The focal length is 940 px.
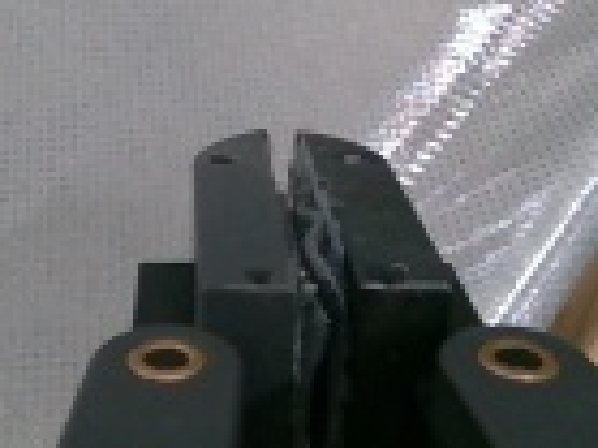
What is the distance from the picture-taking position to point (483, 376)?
7.3 cm

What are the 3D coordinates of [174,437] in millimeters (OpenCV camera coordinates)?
(-9, 15, 65)

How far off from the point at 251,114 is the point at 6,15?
42 millimetres

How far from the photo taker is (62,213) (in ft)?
0.440

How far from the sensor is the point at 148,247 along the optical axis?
0.428ft

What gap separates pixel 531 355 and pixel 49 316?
0.226ft

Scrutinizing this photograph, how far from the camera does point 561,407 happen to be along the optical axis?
0.070 meters

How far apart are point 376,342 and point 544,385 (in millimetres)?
15

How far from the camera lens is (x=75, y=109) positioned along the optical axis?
0.140 metres

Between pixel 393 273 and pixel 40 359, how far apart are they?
2.17 inches

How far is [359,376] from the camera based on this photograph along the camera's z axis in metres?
0.082

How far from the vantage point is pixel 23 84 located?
140 millimetres

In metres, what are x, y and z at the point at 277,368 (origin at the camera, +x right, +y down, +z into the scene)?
(-0.002, 0.012, 0.081)

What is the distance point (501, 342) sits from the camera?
3.10 inches

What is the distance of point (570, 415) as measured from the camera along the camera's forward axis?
0.069m

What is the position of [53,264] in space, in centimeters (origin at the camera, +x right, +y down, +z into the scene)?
(-3.5, 0.6, 13.1)
